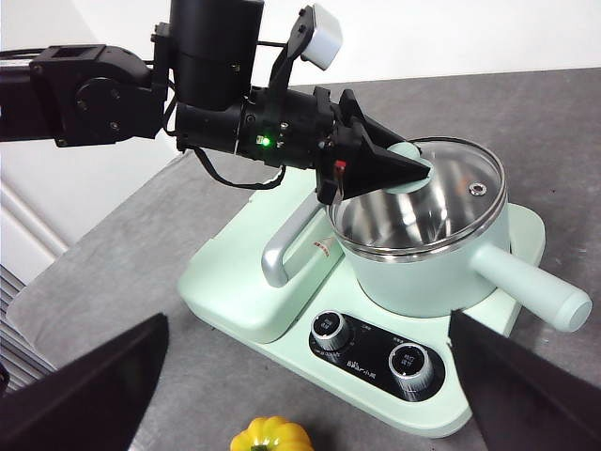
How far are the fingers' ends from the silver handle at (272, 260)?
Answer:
Around 304 millimetres.
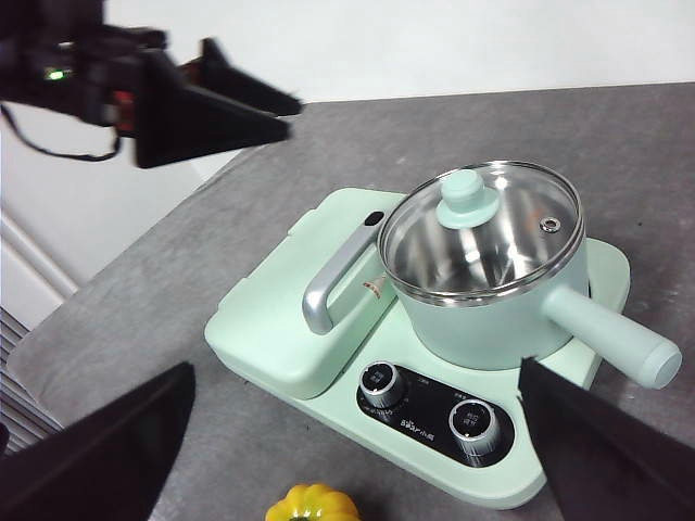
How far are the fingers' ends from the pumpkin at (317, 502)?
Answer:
Around 291 millimetres.
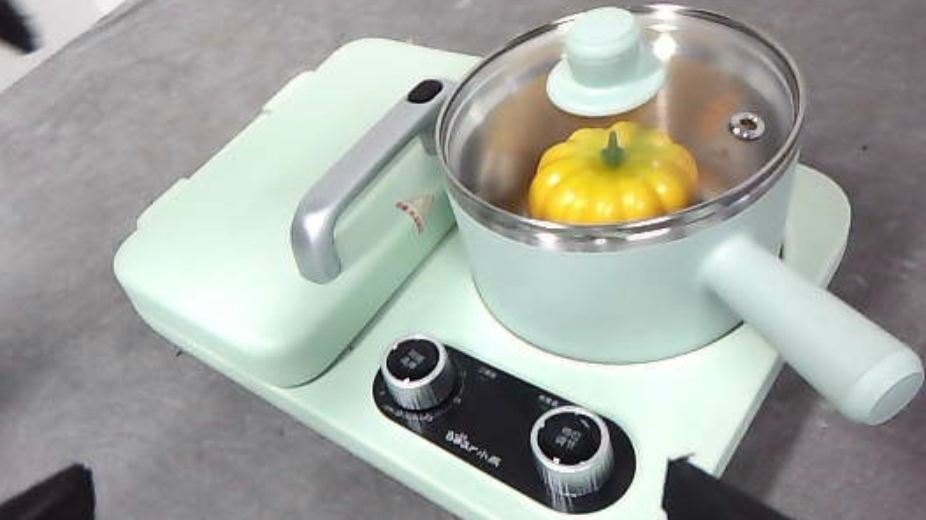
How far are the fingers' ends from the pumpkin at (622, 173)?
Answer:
Around 284 millimetres.
